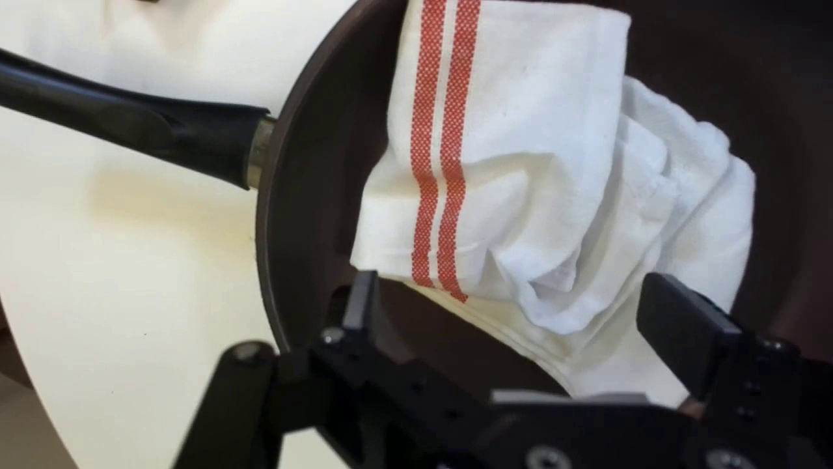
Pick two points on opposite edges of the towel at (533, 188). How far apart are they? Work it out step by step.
Real span: about 17.5 cm
Edges: (384, 153), (750, 240)
Span in the image = sqrt((750 - 384)^2 + (240 - 153)^2) = 376 px
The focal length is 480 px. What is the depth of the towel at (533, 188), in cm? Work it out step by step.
Distance from the camera = focal length * real span / span in the image = 480 * 17.5 / 376 = 22.3 cm
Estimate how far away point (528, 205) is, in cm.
21.9
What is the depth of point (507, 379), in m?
0.293
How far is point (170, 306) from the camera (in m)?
0.336
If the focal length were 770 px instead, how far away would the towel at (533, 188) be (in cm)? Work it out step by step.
Distance from the camera = focal length * real span / span in the image = 770 * 17.5 / 376 = 35.8 cm
